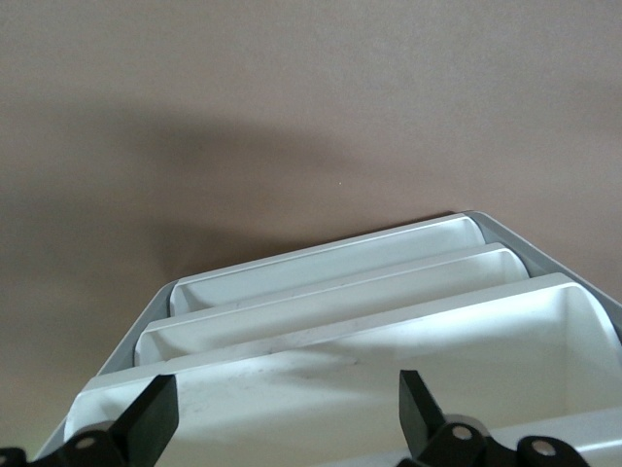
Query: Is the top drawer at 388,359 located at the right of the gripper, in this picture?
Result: Yes
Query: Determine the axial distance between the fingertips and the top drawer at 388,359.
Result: 19mm
